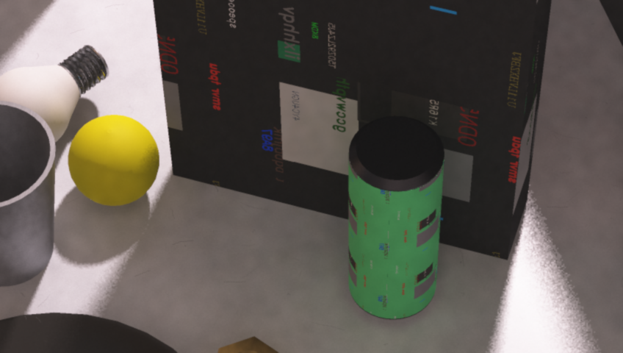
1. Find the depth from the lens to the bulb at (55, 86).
120.7 centimetres
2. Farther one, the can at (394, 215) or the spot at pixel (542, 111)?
the spot at pixel (542, 111)
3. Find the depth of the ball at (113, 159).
116.4 centimetres
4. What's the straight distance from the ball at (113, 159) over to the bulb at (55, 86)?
7.6 centimetres
